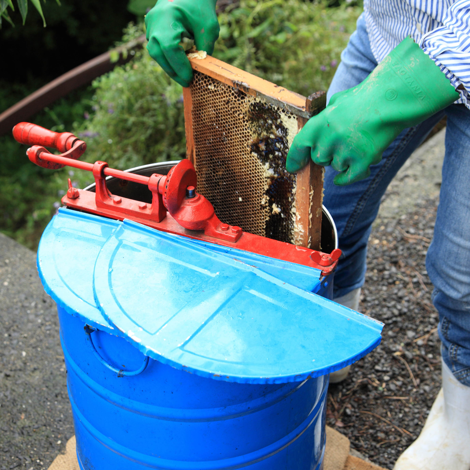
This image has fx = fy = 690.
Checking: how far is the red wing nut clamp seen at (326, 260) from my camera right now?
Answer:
1032 mm
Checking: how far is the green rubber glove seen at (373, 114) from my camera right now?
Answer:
1019 mm
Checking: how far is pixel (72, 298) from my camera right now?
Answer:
961 mm
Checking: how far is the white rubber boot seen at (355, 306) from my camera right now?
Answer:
1547 mm
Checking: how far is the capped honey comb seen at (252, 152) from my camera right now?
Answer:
1164 mm
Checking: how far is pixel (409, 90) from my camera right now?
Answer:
1020 mm
